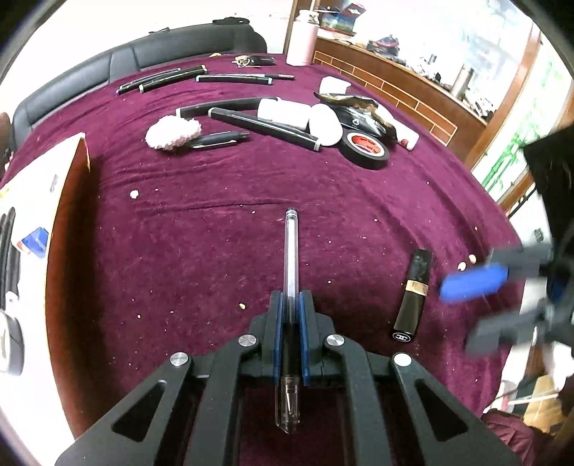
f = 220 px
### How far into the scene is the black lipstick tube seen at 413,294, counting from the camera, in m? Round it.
0.13

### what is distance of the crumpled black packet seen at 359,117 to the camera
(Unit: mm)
248

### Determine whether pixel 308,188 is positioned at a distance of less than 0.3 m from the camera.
yep

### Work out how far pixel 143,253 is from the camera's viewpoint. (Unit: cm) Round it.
13

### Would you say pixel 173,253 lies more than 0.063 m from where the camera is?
yep

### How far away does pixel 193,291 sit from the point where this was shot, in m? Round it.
0.12

